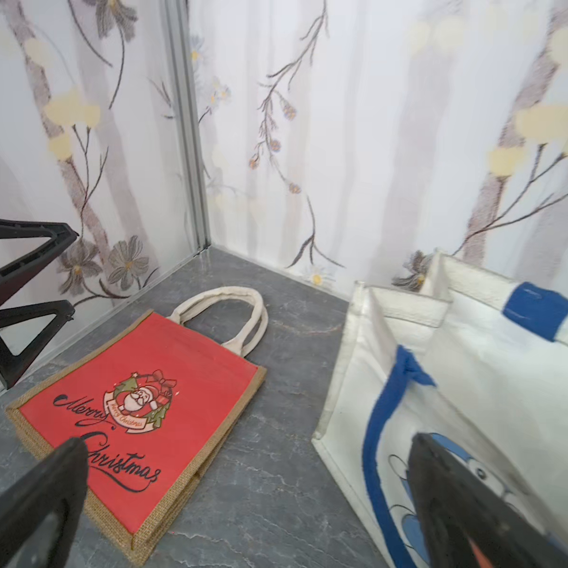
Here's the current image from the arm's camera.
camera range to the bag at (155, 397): 0.452 metres
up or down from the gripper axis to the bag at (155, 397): down
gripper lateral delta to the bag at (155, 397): 0.125 metres to the left
